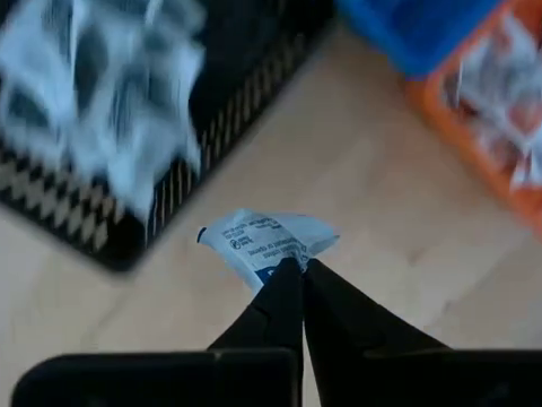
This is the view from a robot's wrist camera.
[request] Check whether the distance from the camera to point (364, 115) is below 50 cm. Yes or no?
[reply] yes
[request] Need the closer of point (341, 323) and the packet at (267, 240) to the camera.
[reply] point (341, 323)
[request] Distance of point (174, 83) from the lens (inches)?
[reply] roughly 5.7 in
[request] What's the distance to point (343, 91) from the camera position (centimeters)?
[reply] roughly 20.1 cm
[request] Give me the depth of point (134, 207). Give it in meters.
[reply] roughly 0.177 m
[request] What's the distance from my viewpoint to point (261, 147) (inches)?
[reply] roughly 8.1 in
